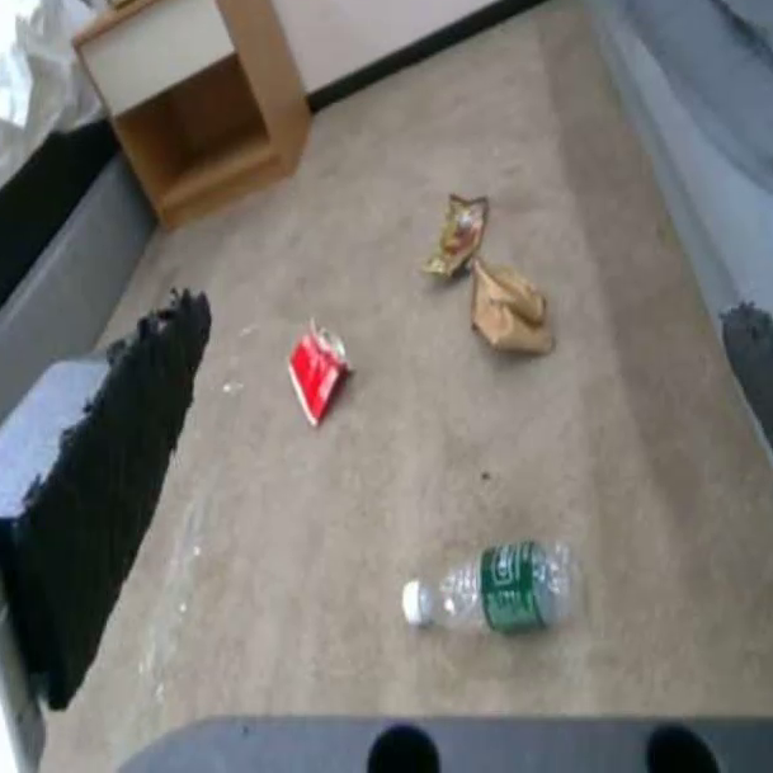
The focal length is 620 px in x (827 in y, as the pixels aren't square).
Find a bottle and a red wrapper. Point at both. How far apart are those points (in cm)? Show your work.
Bottle: at (519, 587), depth ≈ 59.3 cm
Red wrapper: at (320, 368), depth ≈ 98.8 cm
Difference across the image ≈ 28.3 cm
Depth difference = 98.8 - 59.3 = 39.5 cm
Total distance = √(difference across the image² + depth difference²) = √(28.3² + 39.5²) = 48.6 cm
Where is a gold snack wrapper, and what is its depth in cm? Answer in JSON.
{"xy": [507, 305], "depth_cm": 87.4}
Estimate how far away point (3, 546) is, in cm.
7.1
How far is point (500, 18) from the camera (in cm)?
175.6
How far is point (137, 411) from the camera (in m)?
0.10
